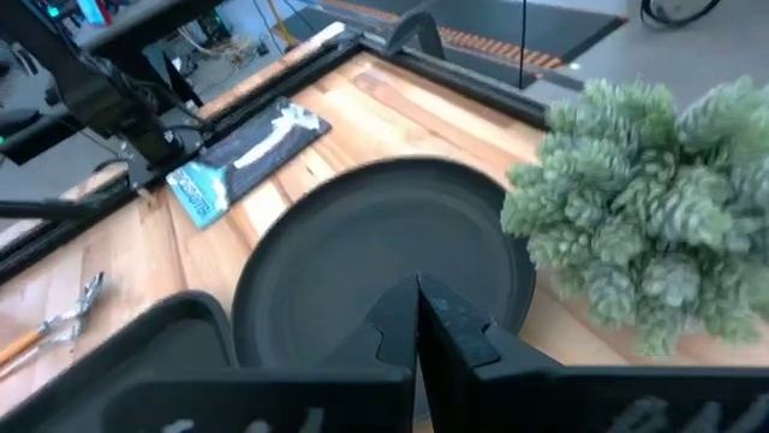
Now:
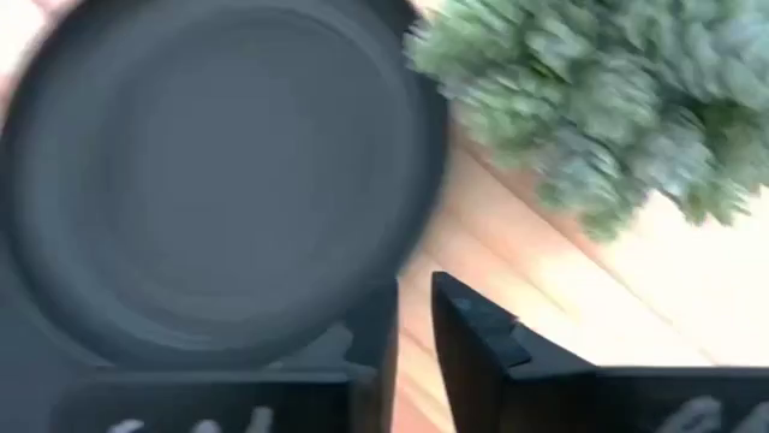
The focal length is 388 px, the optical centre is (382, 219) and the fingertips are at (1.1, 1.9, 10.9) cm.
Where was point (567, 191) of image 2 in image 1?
[598, 302]
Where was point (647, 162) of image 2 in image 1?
[651, 282]
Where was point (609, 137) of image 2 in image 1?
[616, 263]
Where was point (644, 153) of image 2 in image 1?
[649, 277]
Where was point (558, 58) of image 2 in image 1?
[582, 220]
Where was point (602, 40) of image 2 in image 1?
[610, 211]
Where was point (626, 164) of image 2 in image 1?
[640, 286]
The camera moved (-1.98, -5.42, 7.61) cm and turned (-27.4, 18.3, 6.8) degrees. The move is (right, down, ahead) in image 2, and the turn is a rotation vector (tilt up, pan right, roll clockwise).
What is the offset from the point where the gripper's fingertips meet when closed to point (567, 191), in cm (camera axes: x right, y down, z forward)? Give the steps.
In image 1: (598, 302)
Lens distortion: small
Corrected for the turn = (598, 302) rotated by (27.4, -18.3, -6.8) degrees = (455, 95)
Disparity in x = 455 − 567 = -112 px
Pixels from centre = 455 − 382 = 73 px
Depth = (focal length × move right − pixels from centre × move ahead) ÷ disparity = (388 × (-1.98) − 73 × 7.61) ÷ (-112) = (-768.24 − 555.53) ÷ (-112) = -1323.77 ÷ (-112) = 11.8 cm
Right of the camera = (x − centre x) × depth ÷ focal length = (567 − 382) × 11.8 ÷ 388 = 5.6 cm
Down from the camera = (y − centre y) × depth ÷ focal length = (191 − 219) × 11.8 ÷ 388 = -0.9 cm
From the fingertips = (right, down, depth) − fingertips = (5.6, -0.9, 11.8) − (1.1, 1.9, 10.9) = (4.5, -2.8, 0.9) cm
Between the fingers? no
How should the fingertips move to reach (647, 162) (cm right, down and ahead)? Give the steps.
In image 1: (651, 282)
Lens distortion: small
Corrected for the turn = (651, 282) rotated by (27.4, -18.3, -6.8) degrees = (498, 72)
Disparity in x = 498 − 647 = -149 px
Pixels from centre = 498 − 382 = 116 px
Depth = (focal length × move right − pixels from centre × move ahead) ÷ disparity = (388 × (-1.98) − 116 × 7.61) ÷ (-149) = (-768.24 − 882.76) ÷ (-149) = -1651 ÷ (-149) = 11.1 cm
Right of the camera = (x − centre x) × depth ÷ focal length = (647 − 382) × 11.1 ÷ 388 = 7.6 cm
Down from the camera = (y − centre y) × depth ÷ focal length = (162 − 219) × 11.1 ÷ 388 = -1.6 cm
From the fingertips = (right, down, depth) − fingertips = (7.6, -1.6, 11.1) − (1.1, 1.9, 10.9) = (6.5, -3.5, 0.2) cm
Between the fingers? no
